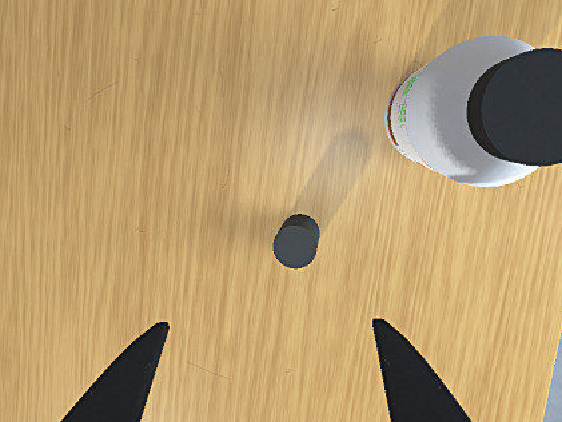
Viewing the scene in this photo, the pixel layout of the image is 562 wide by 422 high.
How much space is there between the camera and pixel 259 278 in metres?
0.263

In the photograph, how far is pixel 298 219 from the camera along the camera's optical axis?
23.6 centimetres

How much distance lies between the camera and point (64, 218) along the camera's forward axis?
0.274 meters

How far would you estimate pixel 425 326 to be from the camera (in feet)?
0.834

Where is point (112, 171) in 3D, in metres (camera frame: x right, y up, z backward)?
(-0.104, 0.025, -0.263)

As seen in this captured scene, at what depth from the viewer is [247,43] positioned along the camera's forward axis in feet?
0.770

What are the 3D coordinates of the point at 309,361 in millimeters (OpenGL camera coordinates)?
(18, -93, -269)

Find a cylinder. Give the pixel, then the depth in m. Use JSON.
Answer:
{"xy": [297, 241], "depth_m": 0.224}

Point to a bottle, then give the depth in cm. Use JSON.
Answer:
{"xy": [499, 111], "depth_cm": 10.3}

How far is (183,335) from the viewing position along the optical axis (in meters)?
0.278

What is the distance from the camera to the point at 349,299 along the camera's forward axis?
0.258 meters

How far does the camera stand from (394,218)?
243mm
